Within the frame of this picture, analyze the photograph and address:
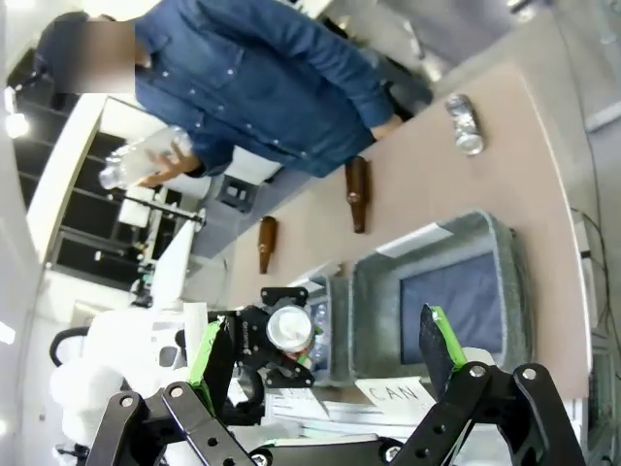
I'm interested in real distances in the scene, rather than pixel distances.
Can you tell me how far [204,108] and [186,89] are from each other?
0.061 meters

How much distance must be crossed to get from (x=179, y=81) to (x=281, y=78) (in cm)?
21.7

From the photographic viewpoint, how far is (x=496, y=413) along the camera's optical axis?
0.293 feet

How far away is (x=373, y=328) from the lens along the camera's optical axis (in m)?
0.578

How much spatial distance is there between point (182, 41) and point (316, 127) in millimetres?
365

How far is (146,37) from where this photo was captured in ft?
1.916

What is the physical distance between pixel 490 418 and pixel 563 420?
27mm

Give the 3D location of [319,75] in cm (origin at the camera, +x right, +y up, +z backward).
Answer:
(3.5, 37.3, -72.8)

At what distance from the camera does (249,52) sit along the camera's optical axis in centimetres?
62.5

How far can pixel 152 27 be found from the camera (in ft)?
1.892

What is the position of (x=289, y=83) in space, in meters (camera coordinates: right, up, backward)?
(-0.031, 0.339, -0.699)

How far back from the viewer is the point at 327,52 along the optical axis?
66.5cm

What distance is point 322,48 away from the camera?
65.4 centimetres

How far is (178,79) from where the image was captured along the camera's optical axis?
0.656 m

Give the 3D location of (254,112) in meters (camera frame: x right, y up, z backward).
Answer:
(-0.108, 0.286, -0.735)

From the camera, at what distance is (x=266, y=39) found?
619 mm

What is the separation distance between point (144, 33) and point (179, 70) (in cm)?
11.6

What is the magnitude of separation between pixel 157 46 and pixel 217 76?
14.4cm
